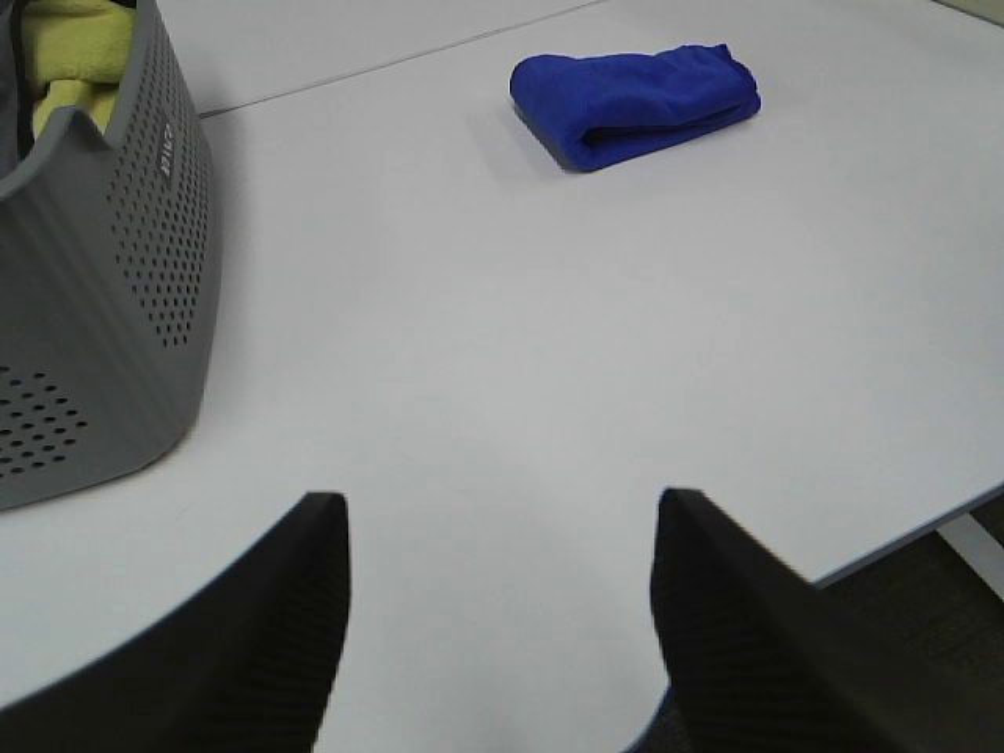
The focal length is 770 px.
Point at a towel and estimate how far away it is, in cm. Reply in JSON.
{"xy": [604, 110], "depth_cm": 56.2}
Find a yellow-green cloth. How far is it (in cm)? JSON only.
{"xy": [79, 40], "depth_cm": 47.2}
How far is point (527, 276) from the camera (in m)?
0.517
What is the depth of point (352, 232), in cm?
55.9
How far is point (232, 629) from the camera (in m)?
0.079
